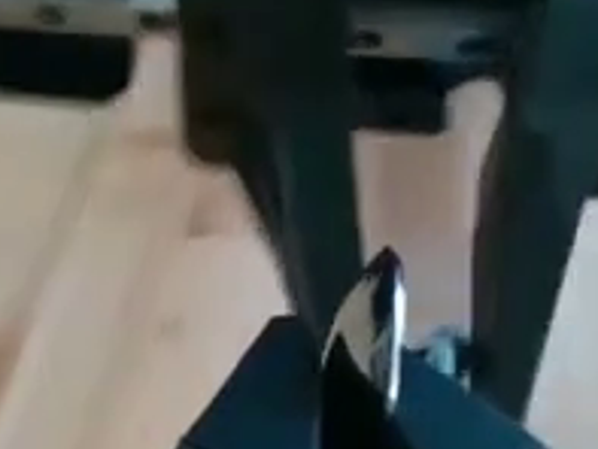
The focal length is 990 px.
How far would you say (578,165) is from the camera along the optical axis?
0.525ft

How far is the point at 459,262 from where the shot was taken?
1.266 feet

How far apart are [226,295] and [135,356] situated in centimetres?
4.4

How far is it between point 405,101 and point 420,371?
0.126m

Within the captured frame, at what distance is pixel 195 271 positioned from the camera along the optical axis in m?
0.381

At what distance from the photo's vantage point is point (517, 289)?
0.499 ft

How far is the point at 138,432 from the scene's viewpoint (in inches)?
12.68

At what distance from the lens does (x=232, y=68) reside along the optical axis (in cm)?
16.7

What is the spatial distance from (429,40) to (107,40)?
6.7 centimetres

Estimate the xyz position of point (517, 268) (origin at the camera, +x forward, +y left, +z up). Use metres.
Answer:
(0.153, -0.033, -0.007)

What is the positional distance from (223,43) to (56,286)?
0.225 m

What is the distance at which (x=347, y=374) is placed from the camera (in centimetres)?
9.1

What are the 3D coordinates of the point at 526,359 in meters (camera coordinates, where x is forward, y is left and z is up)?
(0.149, -0.034, -0.020)

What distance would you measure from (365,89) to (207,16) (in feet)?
0.170

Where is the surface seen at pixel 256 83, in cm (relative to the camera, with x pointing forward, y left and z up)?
(16.3, 0.7, 2.3)

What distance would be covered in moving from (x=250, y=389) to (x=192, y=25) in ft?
0.323

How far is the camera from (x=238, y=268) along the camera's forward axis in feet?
1.251

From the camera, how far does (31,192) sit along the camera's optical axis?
0.415m
